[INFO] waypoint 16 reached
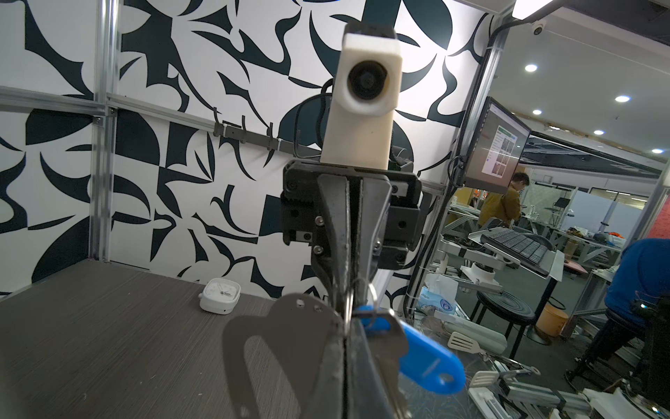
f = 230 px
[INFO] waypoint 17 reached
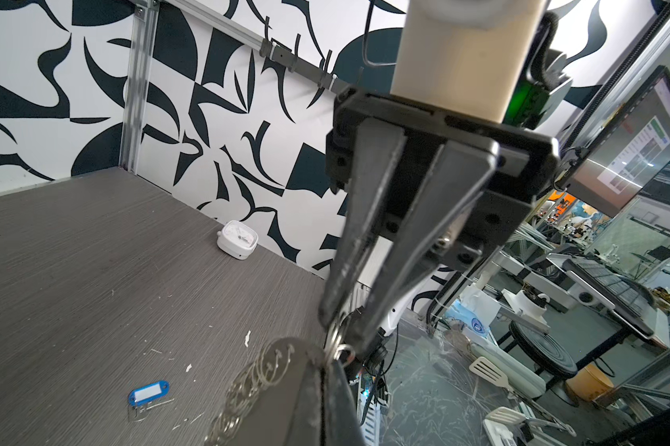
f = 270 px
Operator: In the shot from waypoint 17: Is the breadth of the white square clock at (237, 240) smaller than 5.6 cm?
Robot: No.
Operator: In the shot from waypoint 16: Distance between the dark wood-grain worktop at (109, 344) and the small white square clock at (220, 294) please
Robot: I'd say 21.9 cm.
